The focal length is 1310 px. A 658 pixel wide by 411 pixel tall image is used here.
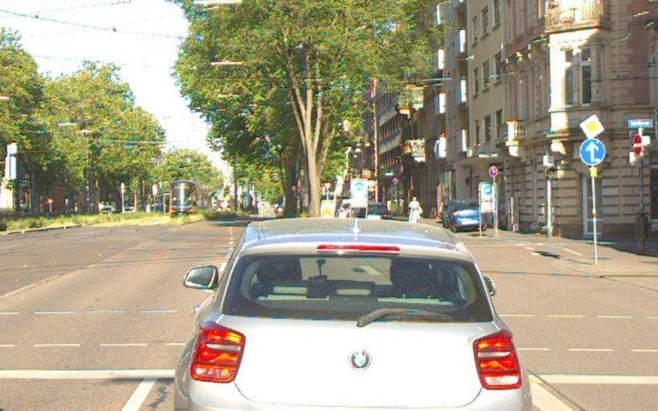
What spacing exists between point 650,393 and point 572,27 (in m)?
40.9

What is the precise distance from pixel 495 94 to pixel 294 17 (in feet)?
45.0

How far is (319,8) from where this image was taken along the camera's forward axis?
206 ft

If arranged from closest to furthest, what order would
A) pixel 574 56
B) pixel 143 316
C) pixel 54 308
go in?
1. pixel 143 316
2. pixel 54 308
3. pixel 574 56

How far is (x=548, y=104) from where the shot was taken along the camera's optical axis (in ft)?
179

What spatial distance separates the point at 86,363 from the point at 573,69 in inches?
1597

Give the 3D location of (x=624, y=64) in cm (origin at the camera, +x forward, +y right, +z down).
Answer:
(5009, 1132, -516)

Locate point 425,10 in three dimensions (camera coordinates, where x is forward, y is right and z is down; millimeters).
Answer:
(72913, 5405, -10398)

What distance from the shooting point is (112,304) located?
18904mm

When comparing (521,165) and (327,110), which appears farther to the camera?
(327,110)

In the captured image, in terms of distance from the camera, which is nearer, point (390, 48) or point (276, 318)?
point (276, 318)

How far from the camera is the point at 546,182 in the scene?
55.1 metres

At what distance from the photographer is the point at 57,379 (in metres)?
11.0

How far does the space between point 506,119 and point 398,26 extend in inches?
273

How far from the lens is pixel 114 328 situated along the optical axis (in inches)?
601

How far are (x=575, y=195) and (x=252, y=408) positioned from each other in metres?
46.8

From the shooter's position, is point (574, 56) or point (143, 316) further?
point (574, 56)

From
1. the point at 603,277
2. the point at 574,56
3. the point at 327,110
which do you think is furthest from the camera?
the point at 327,110

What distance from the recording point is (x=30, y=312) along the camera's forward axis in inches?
697

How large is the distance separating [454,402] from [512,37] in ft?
189

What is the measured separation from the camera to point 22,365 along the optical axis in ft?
39.2

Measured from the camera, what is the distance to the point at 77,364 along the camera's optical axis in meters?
12.1

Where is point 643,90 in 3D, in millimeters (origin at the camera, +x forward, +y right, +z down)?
(50085, 12078, -4220)
